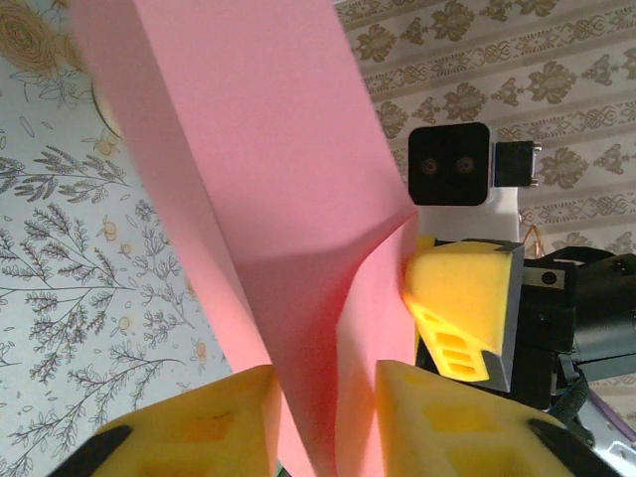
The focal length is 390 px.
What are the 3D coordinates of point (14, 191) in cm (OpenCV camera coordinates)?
(-17.5, -2.7, 21.9)

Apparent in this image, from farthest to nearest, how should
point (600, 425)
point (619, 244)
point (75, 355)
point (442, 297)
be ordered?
point (619, 244)
point (600, 425)
point (75, 355)
point (442, 297)

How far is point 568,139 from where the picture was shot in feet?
1.987

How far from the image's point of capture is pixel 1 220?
210 millimetres

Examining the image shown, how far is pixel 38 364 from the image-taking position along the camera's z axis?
21.8cm

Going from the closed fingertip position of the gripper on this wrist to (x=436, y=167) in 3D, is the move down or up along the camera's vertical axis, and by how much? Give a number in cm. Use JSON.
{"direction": "up", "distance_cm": 7.1}

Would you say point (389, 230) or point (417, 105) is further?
point (417, 105)

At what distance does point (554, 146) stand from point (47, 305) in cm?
68.6

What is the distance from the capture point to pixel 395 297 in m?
0.119

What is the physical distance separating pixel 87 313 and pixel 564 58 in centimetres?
72.2

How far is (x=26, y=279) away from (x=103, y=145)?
113mm

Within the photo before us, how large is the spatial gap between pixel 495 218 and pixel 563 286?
44 millimetres

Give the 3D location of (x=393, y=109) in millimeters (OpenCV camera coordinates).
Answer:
(128, -231, 690)

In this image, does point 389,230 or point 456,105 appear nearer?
point 389,230

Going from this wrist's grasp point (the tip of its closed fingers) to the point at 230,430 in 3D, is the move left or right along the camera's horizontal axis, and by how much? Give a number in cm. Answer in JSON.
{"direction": "left", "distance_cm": 1.7}

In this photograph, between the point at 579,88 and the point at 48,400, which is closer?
the point at 48,400

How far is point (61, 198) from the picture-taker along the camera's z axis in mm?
246

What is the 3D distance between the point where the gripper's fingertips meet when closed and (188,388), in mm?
284

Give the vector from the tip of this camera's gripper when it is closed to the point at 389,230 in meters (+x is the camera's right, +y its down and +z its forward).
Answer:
(0.019, -0.037, 0.025)

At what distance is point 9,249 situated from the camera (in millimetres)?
212

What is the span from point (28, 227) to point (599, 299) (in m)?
0.328

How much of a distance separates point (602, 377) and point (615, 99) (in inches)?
20.76

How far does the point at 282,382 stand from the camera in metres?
0.080

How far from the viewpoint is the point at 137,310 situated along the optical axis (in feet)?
0.960

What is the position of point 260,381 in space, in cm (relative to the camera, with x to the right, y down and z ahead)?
(-1.3, 2.9, 8.0)

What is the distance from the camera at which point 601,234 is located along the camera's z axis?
0.594m

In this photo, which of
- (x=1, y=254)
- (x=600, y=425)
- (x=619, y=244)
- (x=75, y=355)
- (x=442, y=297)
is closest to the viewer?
(x=442, y=297)
